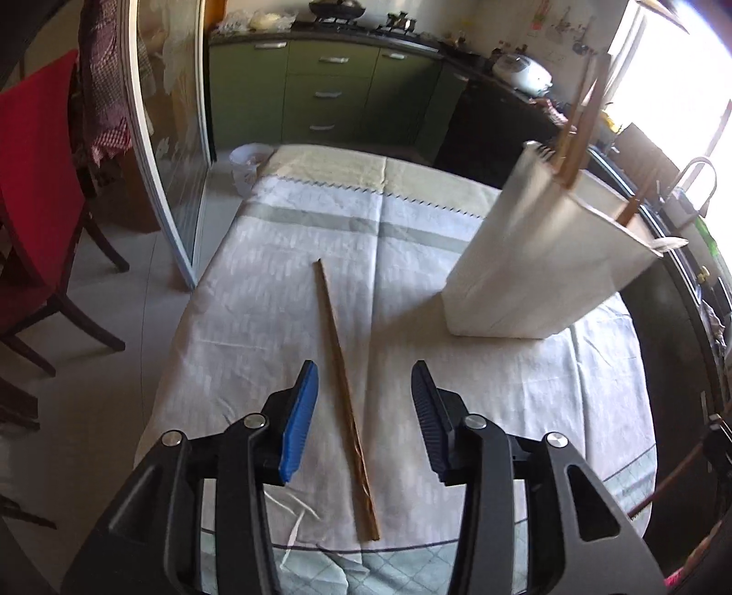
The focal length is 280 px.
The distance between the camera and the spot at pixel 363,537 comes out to 138 mm.
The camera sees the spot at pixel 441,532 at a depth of 146 mm.
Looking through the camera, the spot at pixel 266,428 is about 75 mm away.
